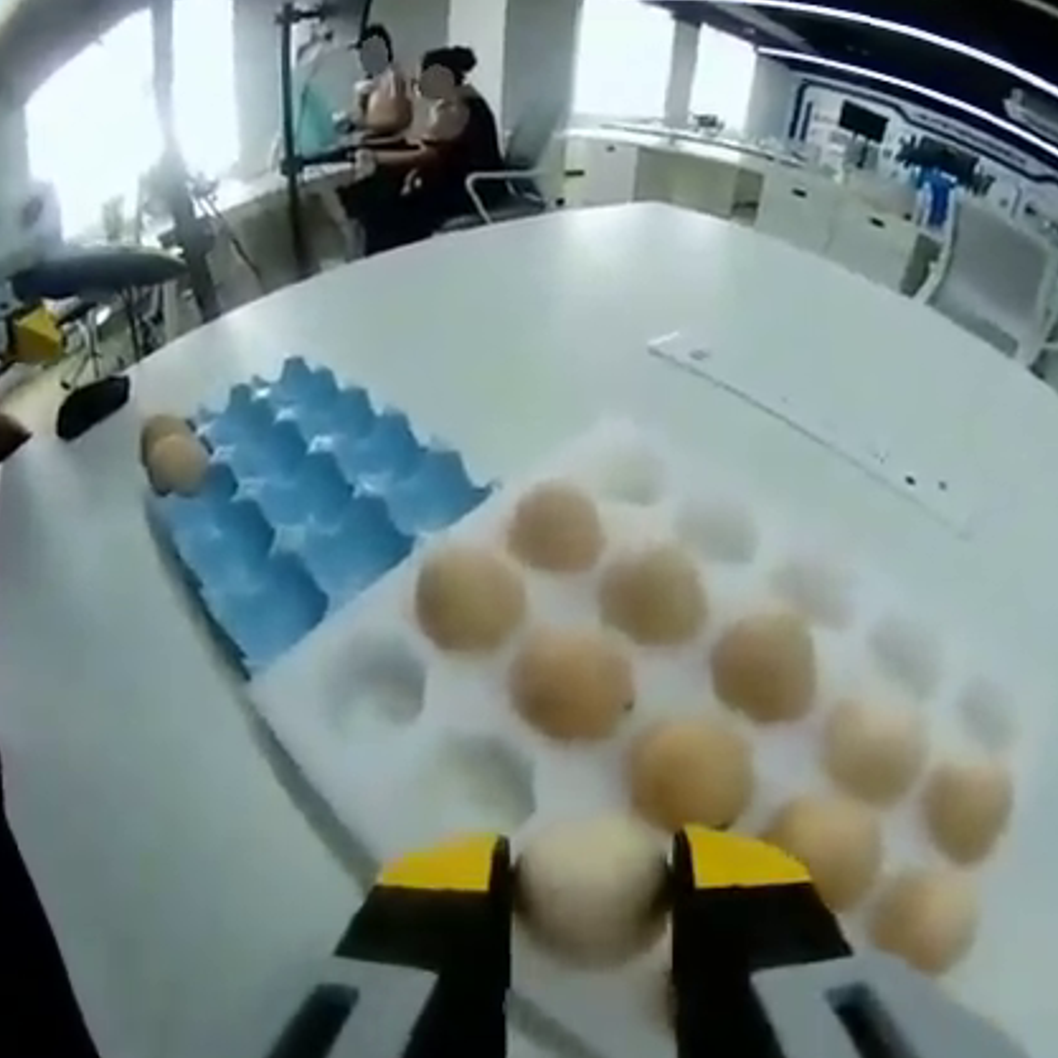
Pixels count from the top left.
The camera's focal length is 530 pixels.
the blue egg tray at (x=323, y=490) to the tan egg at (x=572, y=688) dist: 17.3 cm
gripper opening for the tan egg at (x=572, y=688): 4.4 cm
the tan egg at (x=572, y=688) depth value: 17.8 cm
